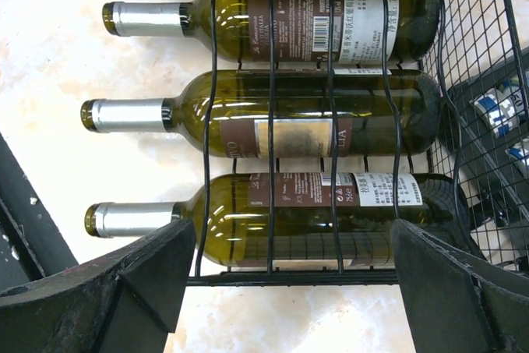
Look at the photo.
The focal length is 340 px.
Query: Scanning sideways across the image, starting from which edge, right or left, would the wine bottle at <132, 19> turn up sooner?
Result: Left.
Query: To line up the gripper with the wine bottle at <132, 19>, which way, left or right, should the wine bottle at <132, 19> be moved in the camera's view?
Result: Right.
